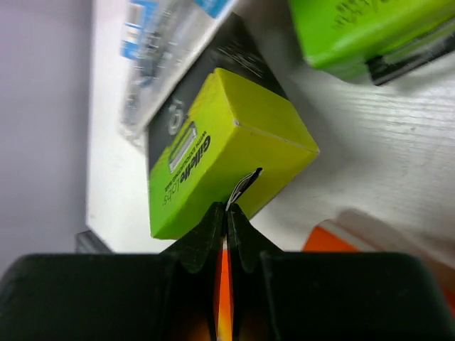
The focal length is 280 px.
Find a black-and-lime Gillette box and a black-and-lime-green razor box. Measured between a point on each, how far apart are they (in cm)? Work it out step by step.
Black-and-lime Gillette box: pixel (228, 123), depth ≈ 12.2 cm
Black-and-lime-green razor box: pixel (350, 38), depth ≈ 14.1 cm
Difference across the image ≈ 7.8 cm
Depth difference = 14.1 − 12.2 = 1.9 cm
Distance = √(difference across the image² + depth difference²) = √(7.8² + 1.9²) = 8.0 cm
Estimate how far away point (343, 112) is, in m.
0.195
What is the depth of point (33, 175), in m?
0.510
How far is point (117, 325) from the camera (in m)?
0.029
